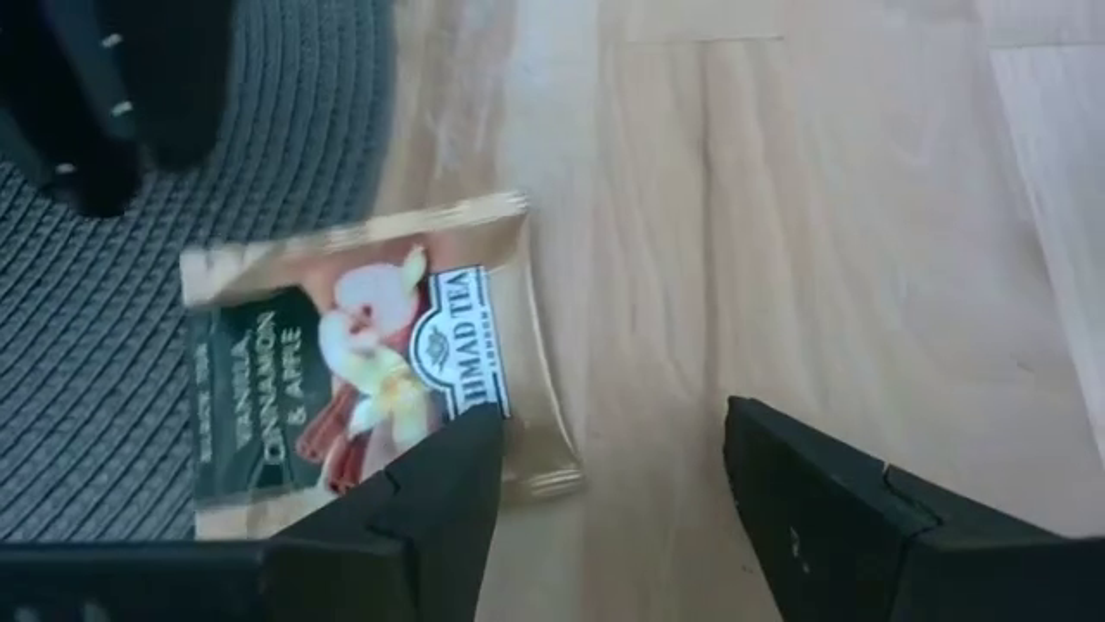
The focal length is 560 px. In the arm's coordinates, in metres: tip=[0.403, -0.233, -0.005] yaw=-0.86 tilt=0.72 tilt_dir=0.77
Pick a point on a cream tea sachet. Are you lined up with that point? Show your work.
Cream tea sachet: at (361, 361)
Going straight down, the gripper lands at: (608, 419)
Error right in the image ≈ -0.054 m
Error up in the image ≈ 0.014 m
Image right, in the arm's axes = (cos(yaw), sin(yaw)) = (cos(-0.86), sin(-0.86)) = (0.652, -0.758)
Image up, in the arm's axes = (-sin(yaw), cos(yaw)) = (0.758, 0.652)
Move = error right * image right + error up * image up = -0.054 * (0.652, -0.758) + 0.014 * (0.758, 0.652) = (-0.025, 0.050) m
Goal = tip + move = (0.403, -0.233) + (-0.025, 0.050) = (0.378, -0.183) m
Length of the move = sqrt((-0.025)^2 + 0.050^2) = 0.056 m
Lined up (within 0.02 m)? 0.056 >= 0.02, so no
